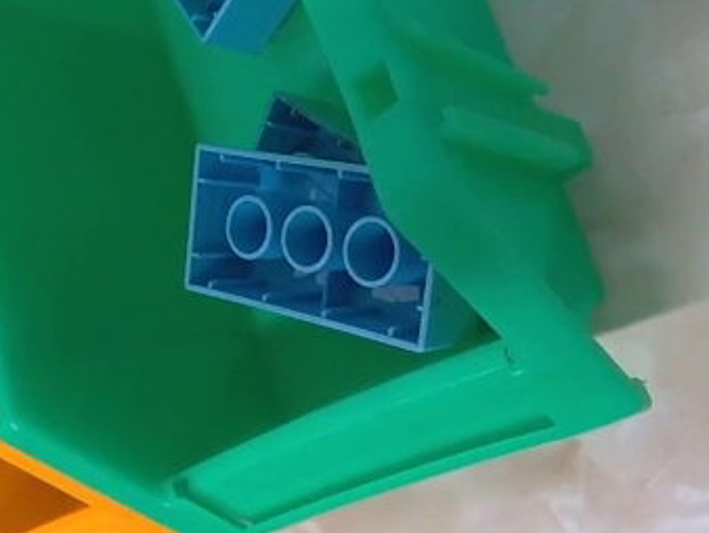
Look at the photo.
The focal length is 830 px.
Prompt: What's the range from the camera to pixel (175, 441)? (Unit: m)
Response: 0.204m

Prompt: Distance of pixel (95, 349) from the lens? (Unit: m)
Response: 0.199m

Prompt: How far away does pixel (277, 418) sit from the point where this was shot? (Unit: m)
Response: 0.231m

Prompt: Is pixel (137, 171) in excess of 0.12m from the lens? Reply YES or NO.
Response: YES

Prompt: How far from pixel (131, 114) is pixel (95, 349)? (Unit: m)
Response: 0.073m

